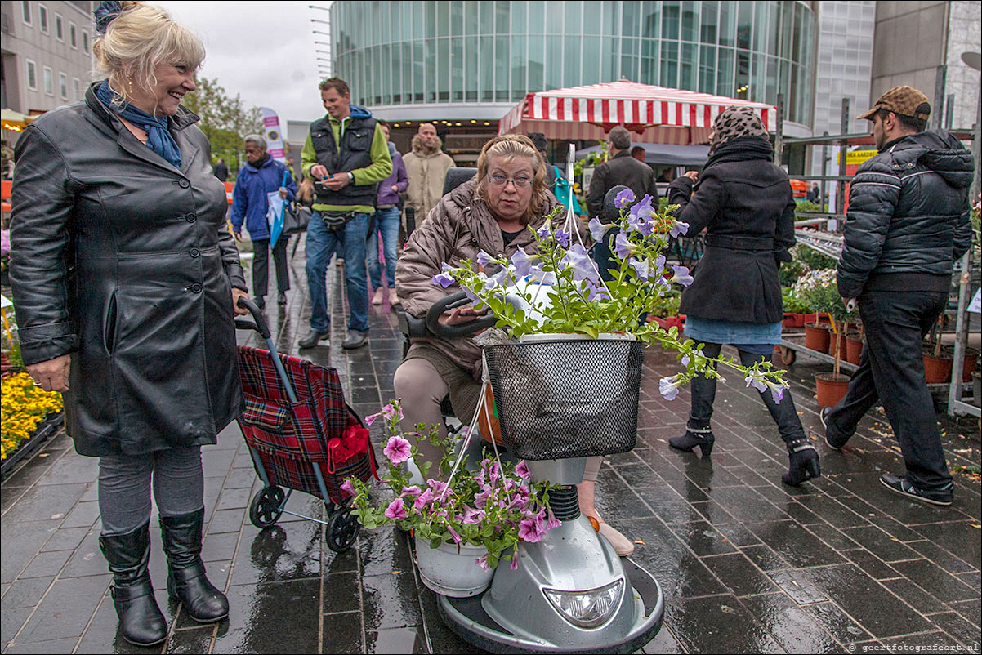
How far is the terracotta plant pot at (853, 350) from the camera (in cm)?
650.4
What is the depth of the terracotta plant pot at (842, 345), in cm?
673.0
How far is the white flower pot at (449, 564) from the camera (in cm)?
266.6
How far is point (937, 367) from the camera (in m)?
5.90
